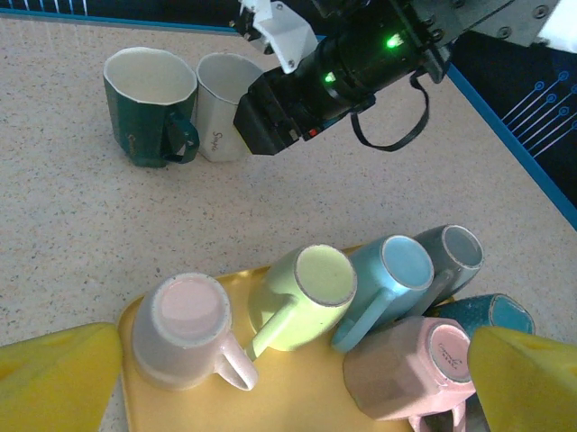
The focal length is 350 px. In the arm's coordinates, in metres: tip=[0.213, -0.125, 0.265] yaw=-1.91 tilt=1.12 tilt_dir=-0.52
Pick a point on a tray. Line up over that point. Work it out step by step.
Tray: pixel (185, 409)
Going straight down, the gripper lands at: (189, 422)
Offset right in the picture ≈ -0.005 m
Offset up in the picture ≈ 0.010 m
Picture right, in the arm's axes = (cos(yaw), sin(yaw)) = (cos(-1.91), sin(-1.91)) = (-0.333, -0.943)
Picture up, in the arm's axes = (-sin(yaw), cos(yaw)) = (0.943, -0.333)
Move = offset right × picture right + offset up × picture up = -0.005 × (-0.333, -0.943) + 0.010 × (0.943, -0.333) = (0.011, 0.001) m
New position = tip + move = (0.213, -0.125) + (0.011, 0.001) = (0.224, -0.124) m
Length of the move = √(0.011² + 0.001²) = 0.011 m
Lined up to begin with (within 0.02 m)? 0.011 < 0.02, so yes
